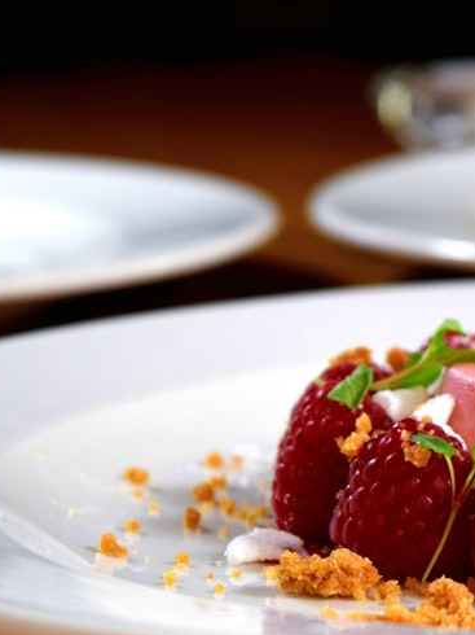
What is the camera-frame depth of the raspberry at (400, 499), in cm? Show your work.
Edges: (402, 420), (402, 581)
Physical span across the view ≈ 2.3 cm
Span in pixels = 581 - 420 = 161 px
Focal length ≈ 3110 px
Depth = focal length × physical span / span in pixels = 3110 × 2.3 / 161 = 44.4 cm
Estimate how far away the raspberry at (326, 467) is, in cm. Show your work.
Edges: (367, 350), (276, 526)
Physical span across the view ≈ 3.0 cm
Span in pixels = √((367 - 276)² + (526 - 350)²) = 198 px
Depth = focal length × physical span / span in pixels = 3110 × 3.0 / 198 = 47.1 cm
